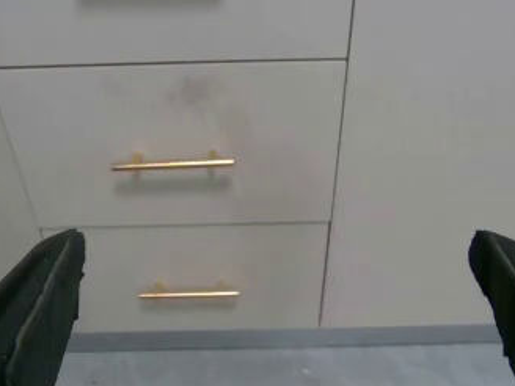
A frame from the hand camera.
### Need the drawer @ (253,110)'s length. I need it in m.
I'd say 0.405 metres.

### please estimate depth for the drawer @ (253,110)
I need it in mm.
That's 616 millimetres.

